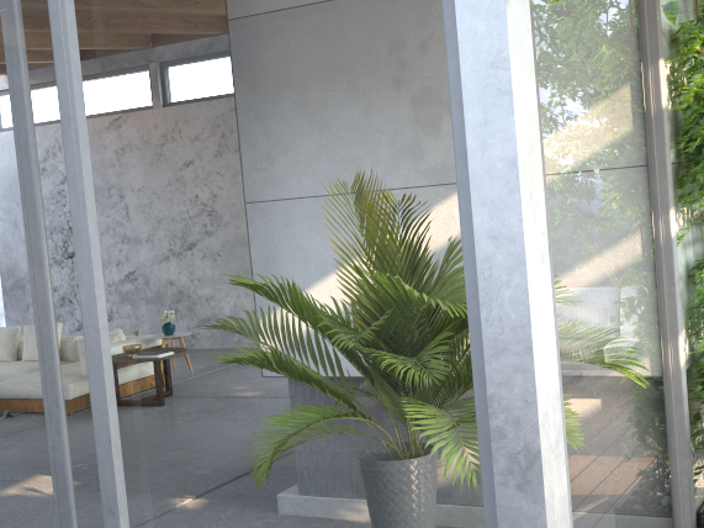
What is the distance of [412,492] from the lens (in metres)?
3.43

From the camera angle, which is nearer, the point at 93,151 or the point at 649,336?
the point at 93,151

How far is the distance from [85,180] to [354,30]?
1133mm

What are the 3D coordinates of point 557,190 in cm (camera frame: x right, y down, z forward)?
(67, -24, 355)

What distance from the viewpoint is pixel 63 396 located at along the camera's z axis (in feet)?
13.1

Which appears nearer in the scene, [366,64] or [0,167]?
[366,64]

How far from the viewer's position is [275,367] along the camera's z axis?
11.9 feet

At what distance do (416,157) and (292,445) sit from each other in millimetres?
1053

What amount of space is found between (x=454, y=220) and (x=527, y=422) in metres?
0.63

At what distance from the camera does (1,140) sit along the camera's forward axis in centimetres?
400

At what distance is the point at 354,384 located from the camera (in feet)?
11.5

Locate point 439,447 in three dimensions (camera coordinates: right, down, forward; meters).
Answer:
(0.27, 0.56, 3.37)

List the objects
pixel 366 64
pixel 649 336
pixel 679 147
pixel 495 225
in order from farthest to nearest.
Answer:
1. pixel 679 147
2. pixel 649 336
3. pixel 366 64
4. pixel 495 225

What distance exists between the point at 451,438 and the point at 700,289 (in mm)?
2128

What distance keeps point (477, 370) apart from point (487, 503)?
1.34 ft

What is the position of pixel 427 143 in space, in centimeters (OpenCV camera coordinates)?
(23, -36, 329)

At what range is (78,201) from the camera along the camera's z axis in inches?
151

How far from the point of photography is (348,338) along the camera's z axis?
349 centimetres

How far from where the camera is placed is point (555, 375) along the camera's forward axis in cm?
326

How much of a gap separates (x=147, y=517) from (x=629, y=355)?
75.5 inches

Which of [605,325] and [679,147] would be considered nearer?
[605,325]

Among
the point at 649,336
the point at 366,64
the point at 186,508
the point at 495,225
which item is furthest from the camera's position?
the point at 649,336

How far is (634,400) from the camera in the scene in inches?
168
